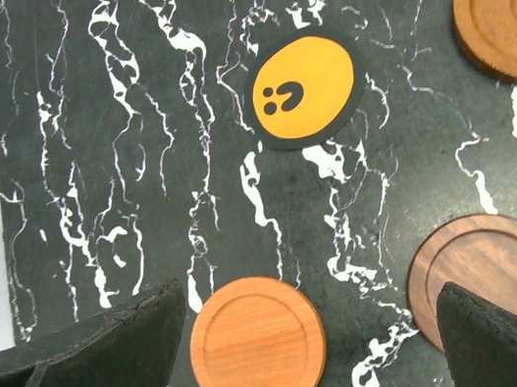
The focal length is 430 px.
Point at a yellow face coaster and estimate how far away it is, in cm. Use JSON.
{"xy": [304, 85], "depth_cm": 28.9}
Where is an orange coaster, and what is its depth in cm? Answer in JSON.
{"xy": [258, 343], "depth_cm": 26.8}
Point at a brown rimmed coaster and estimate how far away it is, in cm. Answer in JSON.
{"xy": [487, 254], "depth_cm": 24.9}
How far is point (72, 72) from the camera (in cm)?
33.0
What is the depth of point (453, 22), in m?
0.27
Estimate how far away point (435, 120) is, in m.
0.27
